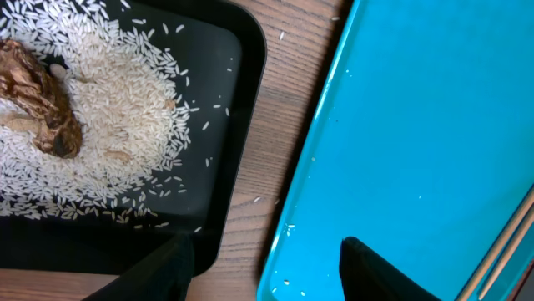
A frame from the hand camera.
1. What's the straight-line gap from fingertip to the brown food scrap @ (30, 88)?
162 mm
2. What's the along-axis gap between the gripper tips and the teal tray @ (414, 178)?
146 mm
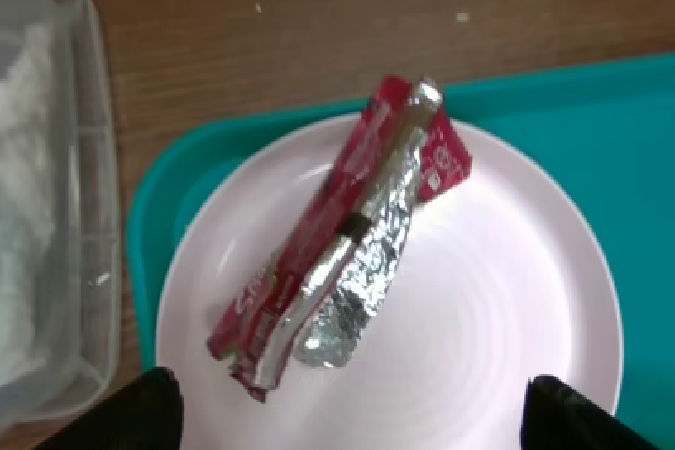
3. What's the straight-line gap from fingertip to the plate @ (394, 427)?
146 mm
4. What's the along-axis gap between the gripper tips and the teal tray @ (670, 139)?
169 mm
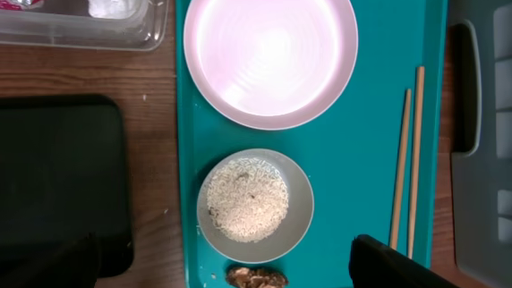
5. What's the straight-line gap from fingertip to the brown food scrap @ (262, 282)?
271 mm
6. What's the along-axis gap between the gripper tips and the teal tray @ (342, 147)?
237 mm
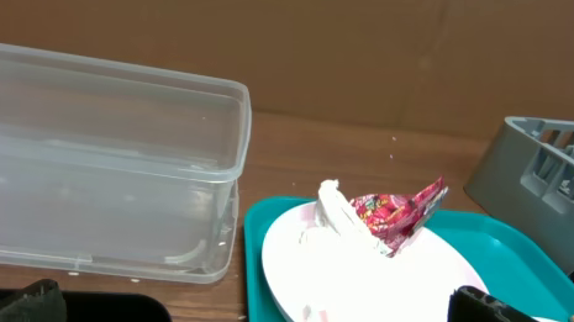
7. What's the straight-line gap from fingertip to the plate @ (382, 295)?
263 mm
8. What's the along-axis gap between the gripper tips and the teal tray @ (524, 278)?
221 mm
